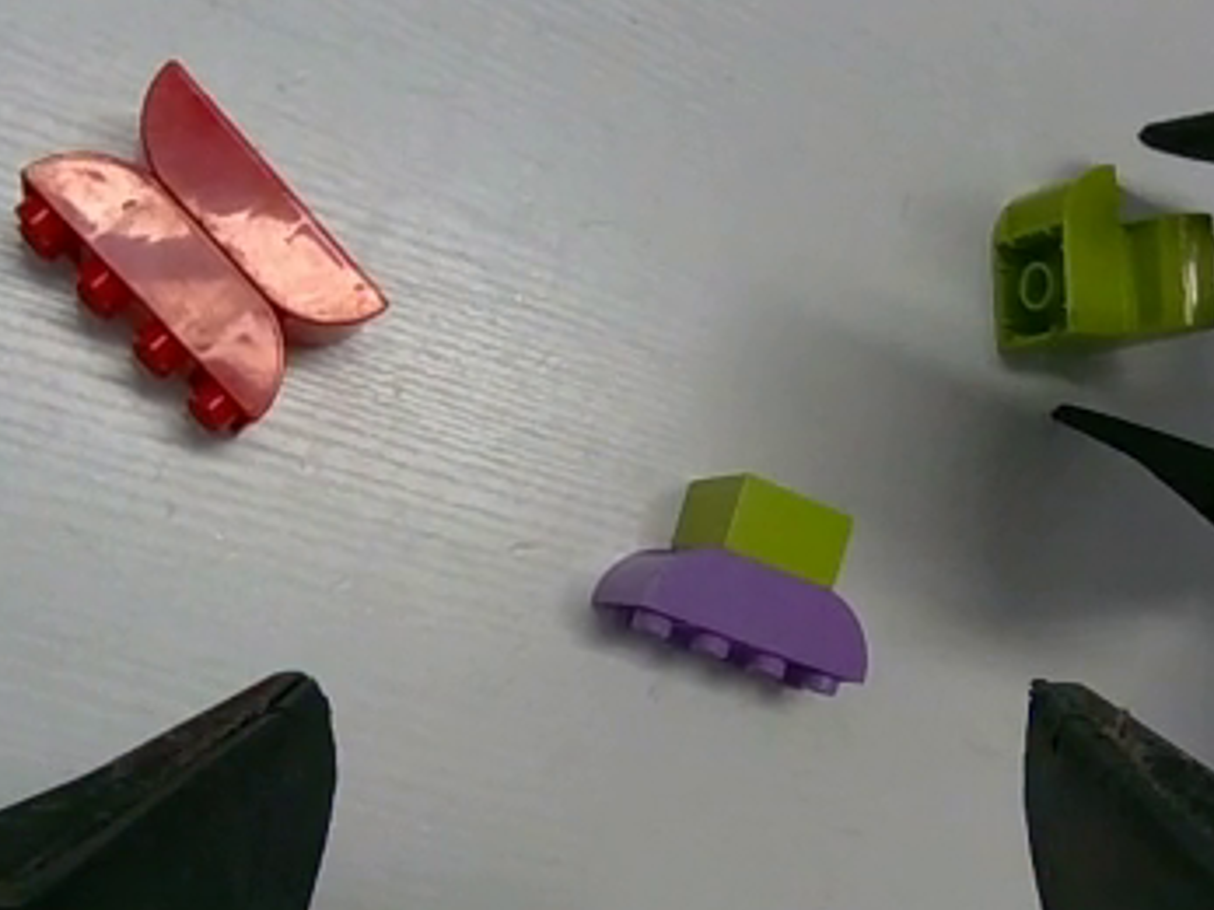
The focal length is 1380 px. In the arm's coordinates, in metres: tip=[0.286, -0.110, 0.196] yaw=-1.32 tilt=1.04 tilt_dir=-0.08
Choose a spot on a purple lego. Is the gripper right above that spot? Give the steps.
Purple lego: pixel (736, 610)
Spot straight below the gripper: (312, 675)
Offset right in the image ~ 0.091 m
Offset up in the image ~ 0.016 m
Image right, in the arm's axes = (cos(yaw), sin(yaw)) = (cos(-1.32), sin(-1.32)) = (0.248, -0.969)
Image up, in the arm's axes = (-sin(yaw), cos(yaw)) = (0.969, 0.248)
Move = offset right * image right + offset up * image up = 0.091 * (0.248, -0.969) + 0.016 * (0.969, 0.248) = (0.038, -0.084) m
Target = tip + move = (0.286, -0.110) + (0.038, -0.084) = (0.324, -0.194) m
Length of the move = sqrt(0.038**2 + (-0.084)**2) = 0.092 m
Lined up (within 0.02 m)? 0.092 >= 0.02, so no
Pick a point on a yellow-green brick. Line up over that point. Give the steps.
Yellow-green brick: pixel (753, 516)
Spot straight below the gripper: (312, 675)
Offset right in the image ~ 0.095 m
Offset up in the image ~ 0.039 m
Image right, in the arm's axes = (cos(yaw), sin(yaw)) = (cos(-1.32), sin(-1.32)) = (0.248, -0.969)
Image up, in the arm's axes = (-sin(yaw), cos(yaw)) = (0.969, 0.248)
Move = offset right * image right + offset up * image up = 0.095 * (0.248, -0.969) + 0.039 * (0.969, 0.248) = (0.061, -0.082) m
Target = tip + move = (0.286, -0.110) + (0.061, -0.082) = (0.347, -0.192) m
Length of the move = sqrt(0.061**2 + (-0.082)**2) = 0.102 m
Lined up before moving (within 0.02 m)? 0.102 >= 0.02, so no
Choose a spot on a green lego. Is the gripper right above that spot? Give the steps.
Green lego: pixel (1086, 278)
Spot straight below the gripper: (312, 675)
Offset right in the image ~ 0.194 m
Offset up in the image ~ 0.107 m
Image right, in the arm's axes = (cos(yaw), sin(yaw)) = (cos(-1.32), sin(-1.32)) = (0.248, -0.969)
Image up, in the arm's axes = (-sin(yaw), cos(yaw)) = (0.969, 0.248)
Move = offset right * image right + offset up * image up = 0.194 * (0.248, -0.969) + 0.107 * (0.969, 0.248) = (0.152, -0.161) m
Target = tip + move = (0.286, -0.110) + (0.152, -0.161) = (0.438, -0.271) m
Length of the move = sqrt(0.152**2 + (-0.161)**2) = 0.221 m
Lined up (within 0.02 m)? 0.221 >= 0.02, so no
